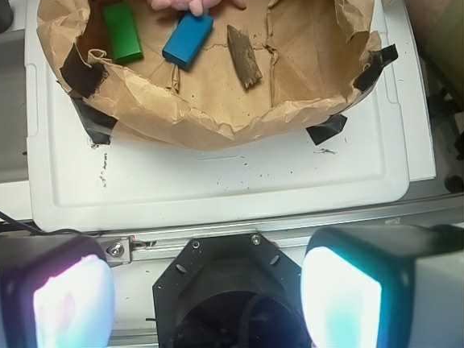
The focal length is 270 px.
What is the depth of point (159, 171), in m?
0.283
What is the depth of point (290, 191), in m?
0.276
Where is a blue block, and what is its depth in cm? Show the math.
Position in the image: (191, 33)
Edges: (173, 62), (201, 15)
Apparent size = √((201 − 173)² + (62 − 15)²) = 55 px
Real size ≈ 5.9 cm
Depth = focal length × real size / apparent size = 270 × 5.9 / 55 = 29.0 cm
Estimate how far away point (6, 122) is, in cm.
32.8
